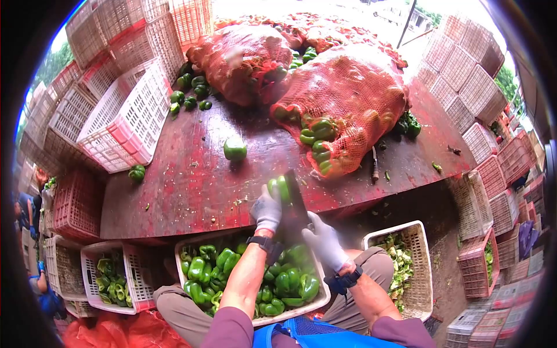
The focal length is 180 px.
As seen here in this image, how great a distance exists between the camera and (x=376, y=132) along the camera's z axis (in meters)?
0.582

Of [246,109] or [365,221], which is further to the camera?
[365,221]

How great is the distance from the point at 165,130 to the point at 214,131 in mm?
279

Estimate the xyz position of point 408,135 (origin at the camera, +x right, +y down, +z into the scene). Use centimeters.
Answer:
(68.0, -27.8, 78.0)

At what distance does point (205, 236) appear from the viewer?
1.912 ft

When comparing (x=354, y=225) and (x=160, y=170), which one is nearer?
(x=160, y=170)

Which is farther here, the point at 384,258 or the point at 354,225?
the point at 354,225

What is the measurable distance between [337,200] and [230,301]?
0.452 m

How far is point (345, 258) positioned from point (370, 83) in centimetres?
62.3

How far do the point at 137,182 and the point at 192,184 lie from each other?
0.962 feet

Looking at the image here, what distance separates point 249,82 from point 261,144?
0.263m

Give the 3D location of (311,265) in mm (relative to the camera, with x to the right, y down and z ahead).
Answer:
(97, 288, 598)

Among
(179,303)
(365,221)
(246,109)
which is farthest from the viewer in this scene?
(365,221)

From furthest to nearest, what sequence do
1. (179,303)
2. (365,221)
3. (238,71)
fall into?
(365,221), (238,71), (179,303)

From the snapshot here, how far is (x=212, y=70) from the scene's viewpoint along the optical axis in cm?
64.7

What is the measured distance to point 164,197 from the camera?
1.859 ft

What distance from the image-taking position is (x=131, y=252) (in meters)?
0.558

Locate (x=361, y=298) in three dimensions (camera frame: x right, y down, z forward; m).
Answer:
(0.175, 0.255, 0.317)

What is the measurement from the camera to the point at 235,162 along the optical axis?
59.6cm

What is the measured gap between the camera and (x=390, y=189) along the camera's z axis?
623 mm

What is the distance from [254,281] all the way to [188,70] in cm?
121.9

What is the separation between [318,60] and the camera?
642 mm

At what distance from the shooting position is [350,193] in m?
0.604
